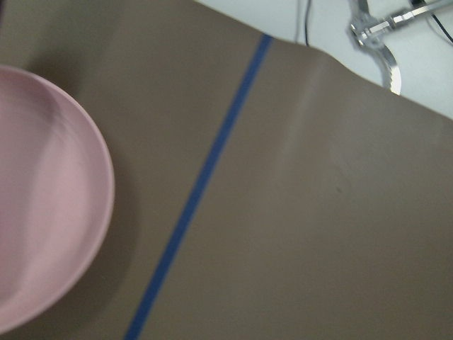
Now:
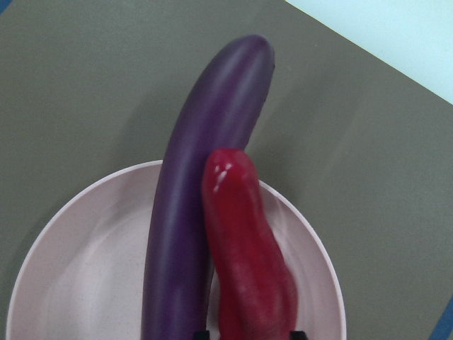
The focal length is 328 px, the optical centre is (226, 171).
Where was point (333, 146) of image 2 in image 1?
[105, 46]
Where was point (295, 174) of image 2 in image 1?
[75, 73]
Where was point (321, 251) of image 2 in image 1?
[89, 121]
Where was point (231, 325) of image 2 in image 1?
out of view
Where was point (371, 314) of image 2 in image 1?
[155, 172]
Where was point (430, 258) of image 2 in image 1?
[196, 122]
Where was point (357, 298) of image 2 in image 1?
[142, 162]
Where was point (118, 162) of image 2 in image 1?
out of view
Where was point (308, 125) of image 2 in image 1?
[80, 31]
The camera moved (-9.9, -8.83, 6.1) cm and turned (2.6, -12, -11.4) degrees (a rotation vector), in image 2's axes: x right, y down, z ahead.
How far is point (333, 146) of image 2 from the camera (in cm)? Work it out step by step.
Same point in image 1: (105, 46)
Lens distortion: small
Corrected for the turn = (105, 46) rotated by (-2.6, 12, 11.4) degrees = (203, 54)
Disparity in x = 203 - 333 = -130 px
Pixels from centre = 203 - 226 = -23 px
Depth = (focal length * move right - pixels from centre * move ahead) / disparity = (328 * (-9.9) - (-23) * 6.1) / (-130) = (-3247.2 - (-140.3)) / (-130) = -3106.9 / (-130) = 23.9 cm
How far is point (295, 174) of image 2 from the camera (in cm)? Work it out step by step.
Same point in image 1: (75, 73)
Lens distortion: small
Corrected for the turn = (75, 73) rotated by (-2.6, 12, 11.4) degrees = (172, 75)
Disparity in x = 172 - 295 = -123 px
Pixels from centre = 172 - 226 = -54 px
Depth = (focal length * move right - pixels from centre * move ahead) / disparity = (328 * (-9.9) - (-54) * 6.1) / (-123) = (-3247.2 - (-329.4)) / (-123) = -2917.8 / (-123) = 23.7 cm
